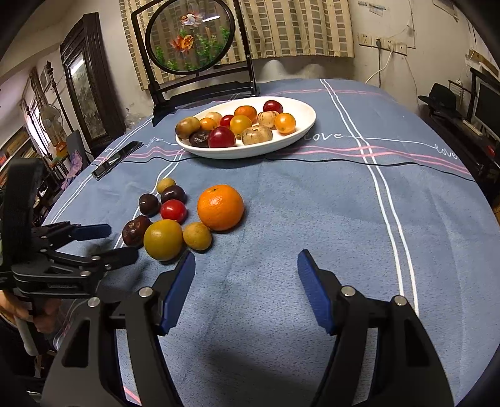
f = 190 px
Q: Loading items starting from the right side of the image, is the orange seen at (221, 207) loaded before or after the black phone?
A: before
Q: If the camera had to dodge the black phone, which way should it dodge, left or right?
A: right
